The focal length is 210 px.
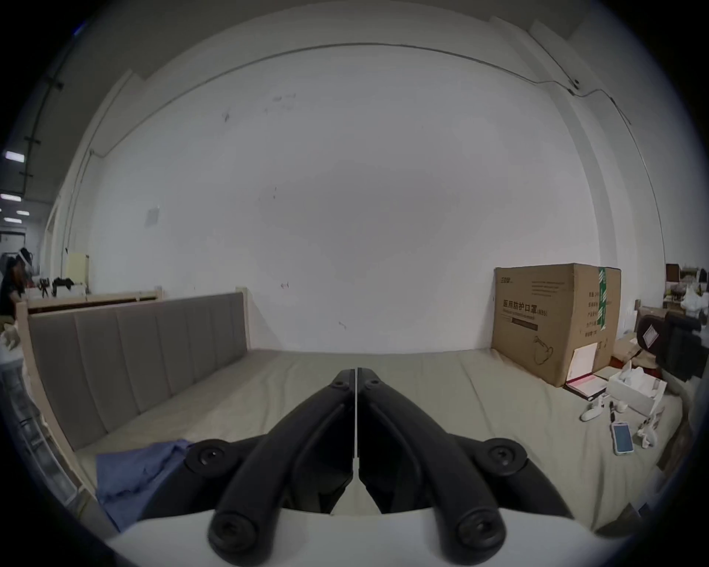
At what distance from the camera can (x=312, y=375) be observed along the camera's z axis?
2.769 ft

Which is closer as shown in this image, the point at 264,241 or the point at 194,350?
the point at 194,350

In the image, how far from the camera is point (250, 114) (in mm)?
1168

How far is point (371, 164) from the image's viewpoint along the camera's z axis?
112.8 cm

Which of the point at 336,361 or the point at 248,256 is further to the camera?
the point at 248,256

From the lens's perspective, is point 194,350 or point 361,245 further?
point 361,245

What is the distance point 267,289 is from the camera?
3.839 feet

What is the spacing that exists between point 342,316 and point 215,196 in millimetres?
1211

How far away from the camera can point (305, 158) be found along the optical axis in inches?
45.19

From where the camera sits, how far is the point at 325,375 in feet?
2.815

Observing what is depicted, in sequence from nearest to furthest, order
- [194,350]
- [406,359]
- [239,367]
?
1. [194,350]
2. [239,367]
3. [406,359]

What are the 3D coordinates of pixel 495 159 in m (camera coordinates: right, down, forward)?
(0.977, -0.869, 1.074)

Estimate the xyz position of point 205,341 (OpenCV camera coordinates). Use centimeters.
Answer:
(-65.9, 25.3, 75.7)

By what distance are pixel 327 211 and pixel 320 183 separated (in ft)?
0.629

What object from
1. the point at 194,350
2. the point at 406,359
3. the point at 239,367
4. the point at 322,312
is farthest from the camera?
the point at 322,312

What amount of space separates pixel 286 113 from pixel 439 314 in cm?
174.2

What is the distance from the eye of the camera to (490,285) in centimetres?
110.6

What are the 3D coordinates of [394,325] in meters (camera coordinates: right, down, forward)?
(0.219, 0.229, 1.137)

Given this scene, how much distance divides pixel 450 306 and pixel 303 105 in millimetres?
1716

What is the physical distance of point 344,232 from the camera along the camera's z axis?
1.143m

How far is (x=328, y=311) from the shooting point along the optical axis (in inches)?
45.45

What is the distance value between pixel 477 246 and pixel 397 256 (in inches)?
19.87

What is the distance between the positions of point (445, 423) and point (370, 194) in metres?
1.137
